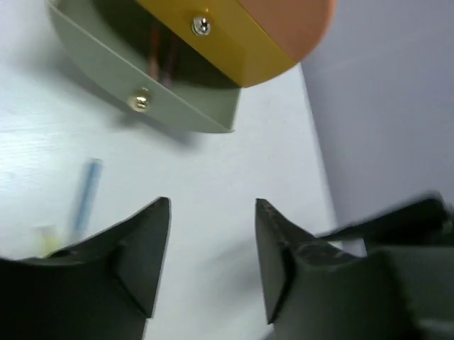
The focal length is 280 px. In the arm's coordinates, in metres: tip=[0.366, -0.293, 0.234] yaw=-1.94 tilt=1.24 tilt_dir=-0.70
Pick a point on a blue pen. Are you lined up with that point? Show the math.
Blue pen: pixel (95, 166)
Spot straight below the gripper: (84, 218)
Gap right in the image ≈ 0.006 m
Gap up in the image ≈ 0.060 m
Image right, in the arm's axes = (cos(yaw), sin(yaw)) = (cos(-1.94), sin(-1.94)) = (-0.361, -0.933)
Image up, in the arm's axes = (-sin(yaw), cos(yaw)) = (0.933, -0.361)
Move = gap right × image right + gap up × image up = 0.006 × (-0.361, -0.933) + 0.060 × (0.933, -0.361) = (0.054, -0.027) m
Goal = tip + move = (0.366, -0.293) + (0.054, -0.027) = (0.420, -0.320) m
Distance to move = √(0.054² + (-0.027)²) = 0.060 m
Lined up (within 0.02 m)? 0.060 ≥ 0.02, so no
